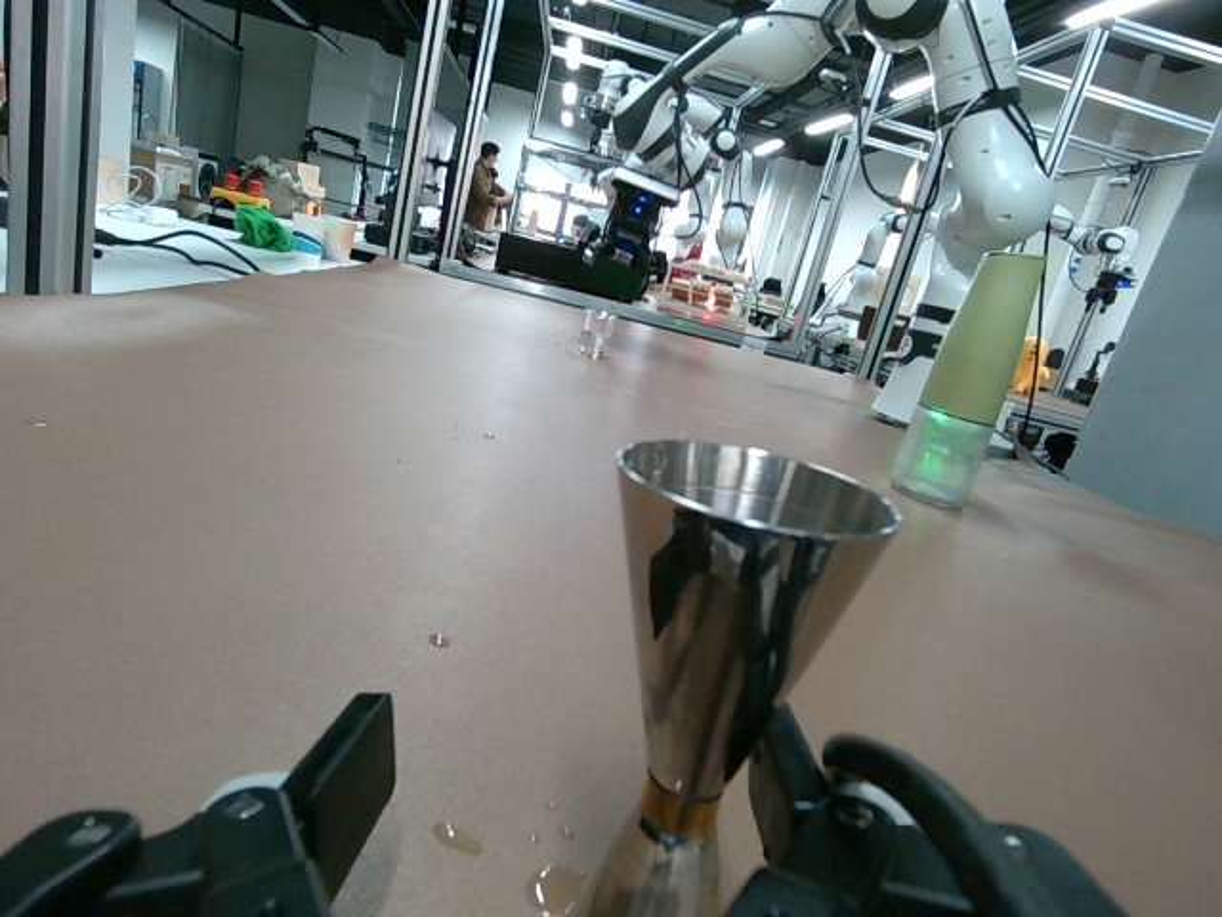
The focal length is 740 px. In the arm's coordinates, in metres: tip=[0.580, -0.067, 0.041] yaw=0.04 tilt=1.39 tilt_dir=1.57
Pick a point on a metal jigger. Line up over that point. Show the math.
Metal jigger: pixel (753, 545)
Spot straight below the gripper: (533, 901)
Gap right in the picture ≈ 0.015 m
Gap up in the picture ≈ -0.039 m, ignoring height (the point only appears above the landing spot because of the viewpoint)
Picture right, in the arm's axes = (cos(yaw), sin(yaw)) = (cos(0.04), sin(0.04)) = (0.999, 0.040)
Picture up, in the arm's axes = (-sin(yaw), cos(yaw)) = (-0.040, 0.999)
Move = gap right * picture right + gap up * picture up = 0.015 * (0.999, 0.040) + (-0.039) * (-0.040, 0.999) = (0.017, -0.038) m
Target = tip + move = (0.580, -0.067) + (0.017, -0.038) = (0.597, -0.105) m
Length of the move = sqrt(0.017^2 + (-0.038)^2) = 0.042 m
Lined up to begin with (within 0.02 m)? 0.042 >= 0.02, so no
